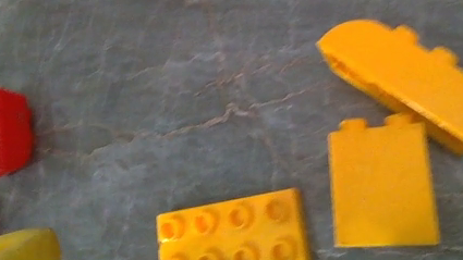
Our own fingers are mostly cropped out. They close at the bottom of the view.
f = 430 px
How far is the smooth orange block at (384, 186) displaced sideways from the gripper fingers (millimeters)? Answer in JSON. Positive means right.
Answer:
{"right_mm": 36}
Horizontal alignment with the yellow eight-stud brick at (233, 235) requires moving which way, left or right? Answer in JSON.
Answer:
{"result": "left"}
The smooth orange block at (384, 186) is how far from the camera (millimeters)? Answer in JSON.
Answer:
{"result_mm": 139}
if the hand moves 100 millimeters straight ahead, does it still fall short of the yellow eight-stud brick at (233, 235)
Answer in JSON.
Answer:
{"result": false}
